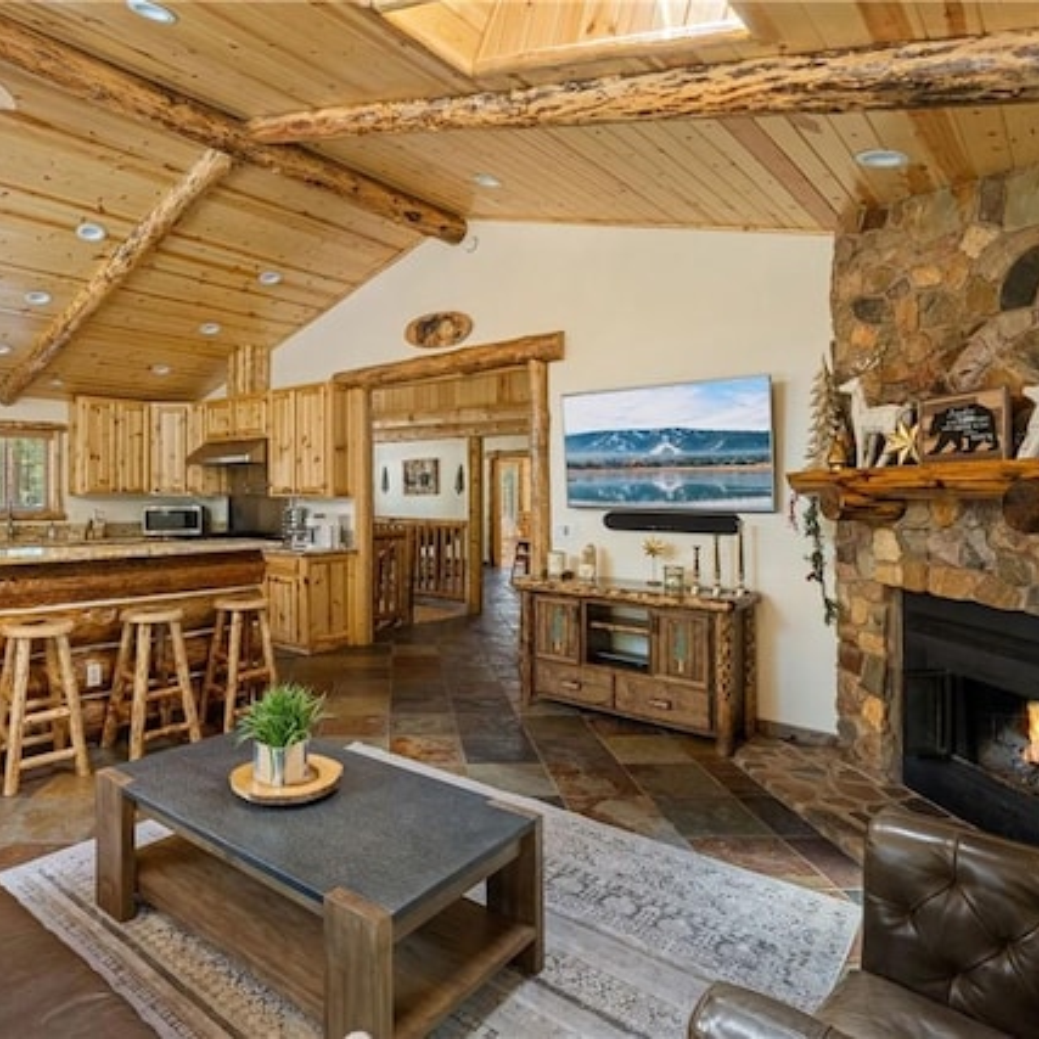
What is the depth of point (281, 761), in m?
2.29
